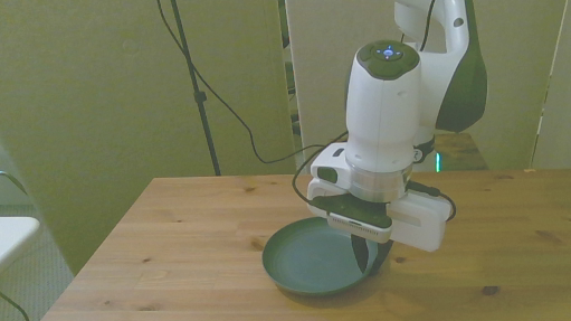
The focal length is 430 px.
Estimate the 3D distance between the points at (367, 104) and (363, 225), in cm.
19.7
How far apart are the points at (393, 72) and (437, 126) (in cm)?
14.4
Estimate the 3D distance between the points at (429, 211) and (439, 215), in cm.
1.4
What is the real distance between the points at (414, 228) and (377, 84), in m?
0.21
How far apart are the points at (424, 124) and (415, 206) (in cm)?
11.0
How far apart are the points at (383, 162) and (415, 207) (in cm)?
8.1
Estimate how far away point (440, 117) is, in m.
0.55
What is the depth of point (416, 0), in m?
0.65
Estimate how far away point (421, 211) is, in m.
0.55
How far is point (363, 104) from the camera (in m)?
0.47
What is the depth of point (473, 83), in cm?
52.4
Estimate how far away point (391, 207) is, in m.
0.57
